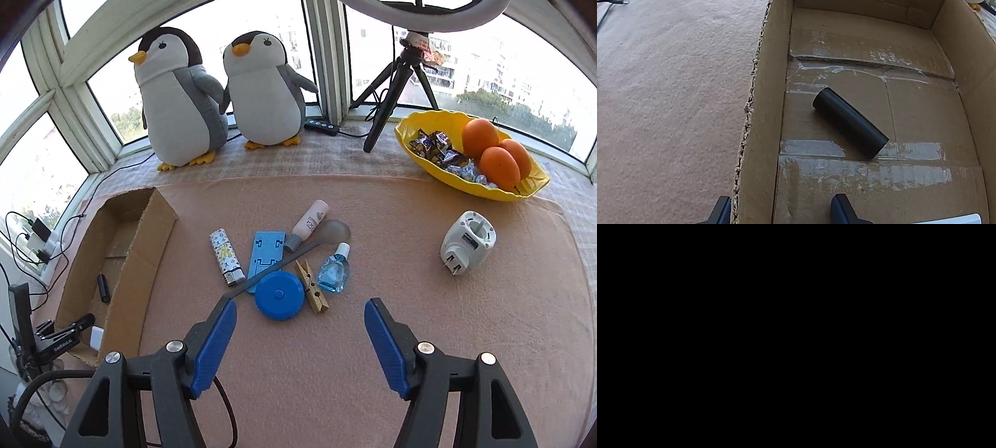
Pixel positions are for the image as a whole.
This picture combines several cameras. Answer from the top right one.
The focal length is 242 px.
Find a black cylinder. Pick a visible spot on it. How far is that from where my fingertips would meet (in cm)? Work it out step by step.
Where the fingertips would meet: at (781, 202), depth ≈ 13.1 cm
Black cylinder: at (849, 123), depth ≈ 14.1 cm
Forward = object depth − fingertip depth = 14.1 − 13.1 = 1.0 cm
Right of the fingertips ≈ 4.0 cm
Down from the fingertips ≈ -4.5 cm
Distance = √(forward² + right² + down²) = √(1.0² + 4.0² + (-4.5)²) = 6.1 cm
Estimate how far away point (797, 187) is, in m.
0.134
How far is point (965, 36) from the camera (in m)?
0.155
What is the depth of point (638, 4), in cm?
24.7
